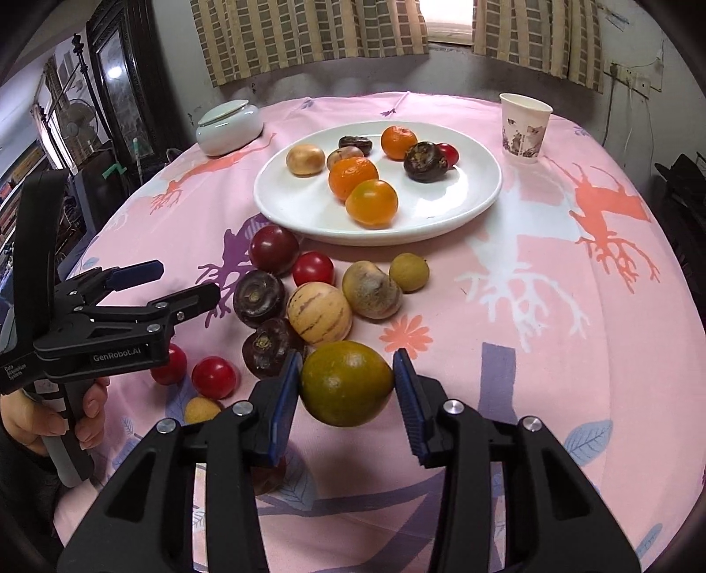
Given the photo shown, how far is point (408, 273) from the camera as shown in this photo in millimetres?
177

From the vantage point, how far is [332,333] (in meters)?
0.150

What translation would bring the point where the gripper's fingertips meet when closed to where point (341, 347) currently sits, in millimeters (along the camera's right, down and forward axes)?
(-4, -13, -22)

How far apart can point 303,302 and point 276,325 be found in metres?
0.028

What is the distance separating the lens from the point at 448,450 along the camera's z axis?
0.061m

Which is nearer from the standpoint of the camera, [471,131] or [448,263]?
[448,263]

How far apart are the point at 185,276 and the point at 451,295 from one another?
0.244m

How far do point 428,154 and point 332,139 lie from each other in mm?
147

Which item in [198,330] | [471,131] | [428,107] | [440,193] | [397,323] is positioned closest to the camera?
[397,323]

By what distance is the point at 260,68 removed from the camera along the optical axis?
783 mm

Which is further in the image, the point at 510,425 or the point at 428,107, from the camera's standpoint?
the point at 428,107

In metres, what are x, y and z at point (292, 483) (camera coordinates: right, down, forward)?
(-0.032, 0.110, 0.121)

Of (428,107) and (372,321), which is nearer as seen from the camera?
(372,321)

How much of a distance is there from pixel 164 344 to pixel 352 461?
0.113 meters

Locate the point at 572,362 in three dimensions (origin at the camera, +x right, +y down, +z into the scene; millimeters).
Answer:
(146, 49, 128)

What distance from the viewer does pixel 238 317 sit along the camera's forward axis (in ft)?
0.601

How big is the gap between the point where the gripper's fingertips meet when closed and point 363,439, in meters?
0.048

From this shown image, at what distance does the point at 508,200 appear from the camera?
0.230m

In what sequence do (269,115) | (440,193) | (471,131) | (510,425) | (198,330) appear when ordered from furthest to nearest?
(269,115), (471,131), (440,193), (198,330), (510,425)

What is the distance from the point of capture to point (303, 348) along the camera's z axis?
0.160m

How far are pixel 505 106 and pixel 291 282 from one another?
0.323 metres

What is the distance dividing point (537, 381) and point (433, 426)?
111 mm

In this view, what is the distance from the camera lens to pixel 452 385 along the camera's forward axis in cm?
14.3

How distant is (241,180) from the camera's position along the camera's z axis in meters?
0.337

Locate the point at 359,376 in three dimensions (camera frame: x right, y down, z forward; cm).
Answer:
(0.4, 3.3, 9.8)

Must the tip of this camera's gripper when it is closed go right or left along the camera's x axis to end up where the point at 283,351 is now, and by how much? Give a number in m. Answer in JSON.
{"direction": "left", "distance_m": 0.039}

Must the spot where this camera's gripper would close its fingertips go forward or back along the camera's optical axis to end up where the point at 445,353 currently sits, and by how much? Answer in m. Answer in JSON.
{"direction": "forward", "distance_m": 0.026}
